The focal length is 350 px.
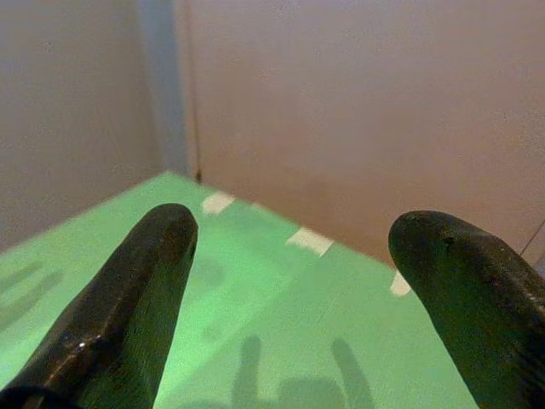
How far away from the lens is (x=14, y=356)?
27.1 cm

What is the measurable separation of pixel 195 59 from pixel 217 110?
0.410ft

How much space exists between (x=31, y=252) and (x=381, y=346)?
0.365 meters

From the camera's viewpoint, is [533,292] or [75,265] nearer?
[533,292]

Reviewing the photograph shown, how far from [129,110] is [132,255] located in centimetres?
86.4

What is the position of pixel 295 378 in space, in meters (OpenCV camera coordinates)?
(0.019, 0.141, 0.276)

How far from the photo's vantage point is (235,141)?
2.843 feet

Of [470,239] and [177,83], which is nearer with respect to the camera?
[470,239]

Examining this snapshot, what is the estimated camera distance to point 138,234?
0.079 meters

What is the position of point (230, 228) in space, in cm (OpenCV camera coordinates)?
(-5.0, 3.2, 42.4)

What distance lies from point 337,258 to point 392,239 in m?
0.300

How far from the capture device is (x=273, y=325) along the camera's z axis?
0.316 m

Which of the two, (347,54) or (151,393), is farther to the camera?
(347,54)

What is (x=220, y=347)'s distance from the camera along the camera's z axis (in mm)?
293

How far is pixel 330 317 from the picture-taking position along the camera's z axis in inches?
12.93

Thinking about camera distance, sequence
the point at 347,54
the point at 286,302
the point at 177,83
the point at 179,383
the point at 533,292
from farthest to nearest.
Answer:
the point at 177,83
the point at 347,54
the point at 286,302
the point at 179,383
the point at 533,292

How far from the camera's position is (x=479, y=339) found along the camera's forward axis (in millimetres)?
70

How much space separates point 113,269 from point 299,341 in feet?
0.874

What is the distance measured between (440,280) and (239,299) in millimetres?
276

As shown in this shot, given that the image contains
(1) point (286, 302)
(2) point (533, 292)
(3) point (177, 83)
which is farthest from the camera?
(3) point (177, 83)

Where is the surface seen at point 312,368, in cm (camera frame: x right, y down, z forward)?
(3.5, 13.7, 28.4)

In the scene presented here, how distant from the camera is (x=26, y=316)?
30.1 cm

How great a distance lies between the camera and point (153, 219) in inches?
3.39
